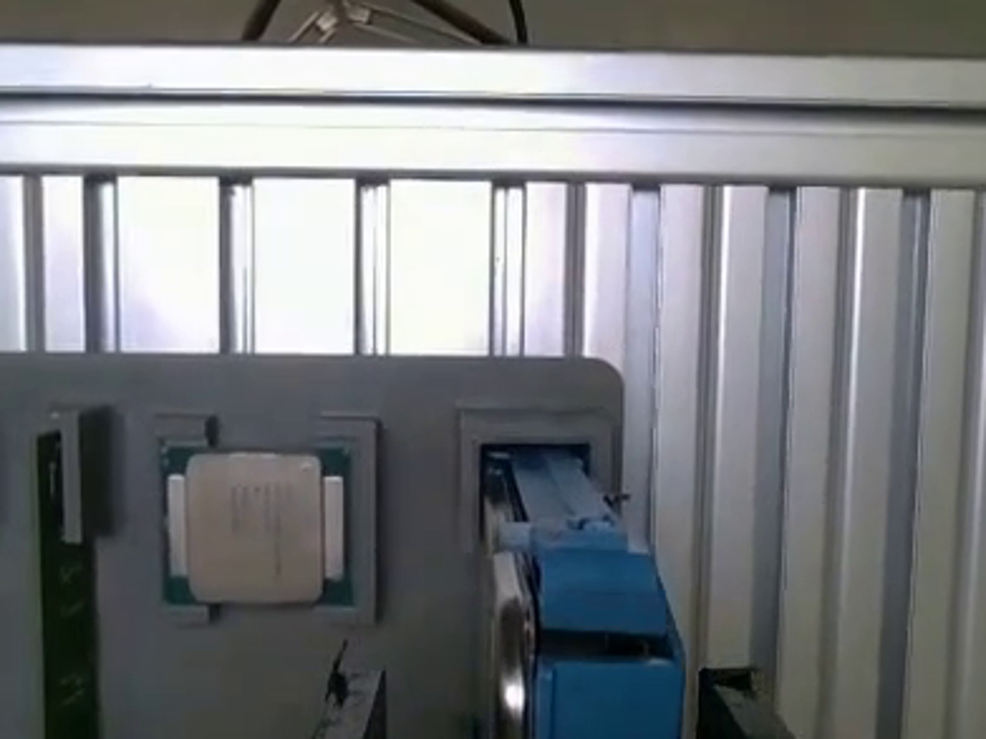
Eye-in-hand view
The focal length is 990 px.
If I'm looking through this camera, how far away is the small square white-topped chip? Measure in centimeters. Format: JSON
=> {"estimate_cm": 26.9}
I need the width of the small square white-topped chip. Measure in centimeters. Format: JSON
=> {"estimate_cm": 3.7}
